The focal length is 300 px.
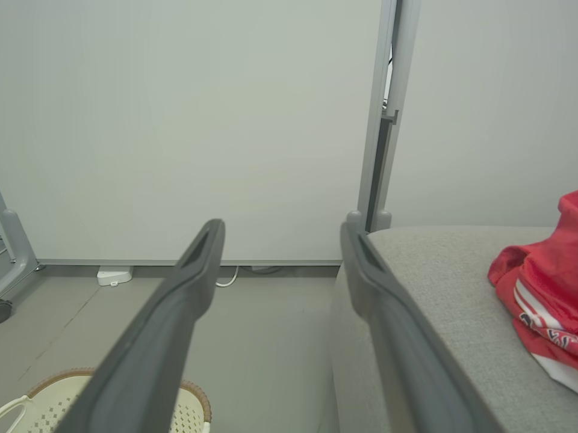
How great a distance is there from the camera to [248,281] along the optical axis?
2.966 feet

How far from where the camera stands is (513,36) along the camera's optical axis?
0.603 m

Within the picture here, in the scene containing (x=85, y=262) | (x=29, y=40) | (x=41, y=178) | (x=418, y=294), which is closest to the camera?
(x=418, y=294)

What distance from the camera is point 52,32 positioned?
0.595 meters

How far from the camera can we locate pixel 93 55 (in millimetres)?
618

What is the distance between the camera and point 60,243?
2.732 ft

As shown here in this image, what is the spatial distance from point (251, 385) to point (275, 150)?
0.528m

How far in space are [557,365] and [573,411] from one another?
35 mm

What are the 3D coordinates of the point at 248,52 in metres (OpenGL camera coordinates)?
(-0.087, 0.353, -0.621)

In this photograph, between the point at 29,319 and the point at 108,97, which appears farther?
the point at 29,319

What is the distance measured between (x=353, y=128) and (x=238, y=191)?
12.82 inches

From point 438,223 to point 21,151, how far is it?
3.631 feet

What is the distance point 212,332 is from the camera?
0.728m

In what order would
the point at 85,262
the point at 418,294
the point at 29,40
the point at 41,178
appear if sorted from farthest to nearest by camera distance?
the point at 85,262 > the point at 41,178 > the point at 29,40 > the point at 418,294

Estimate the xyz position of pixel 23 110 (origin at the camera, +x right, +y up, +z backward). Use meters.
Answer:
(-0.631, 0.252, -0.665)

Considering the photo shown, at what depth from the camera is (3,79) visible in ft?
2.075

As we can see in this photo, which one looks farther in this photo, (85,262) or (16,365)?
(85,262)

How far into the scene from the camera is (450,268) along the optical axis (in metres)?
0.372

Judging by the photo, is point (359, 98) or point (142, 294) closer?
point (359, 98)

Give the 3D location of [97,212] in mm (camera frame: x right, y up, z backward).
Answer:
(-522, 11, -789)

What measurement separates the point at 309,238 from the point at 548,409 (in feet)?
2.105

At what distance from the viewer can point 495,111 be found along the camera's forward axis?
0.675m

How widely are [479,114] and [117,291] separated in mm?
1068
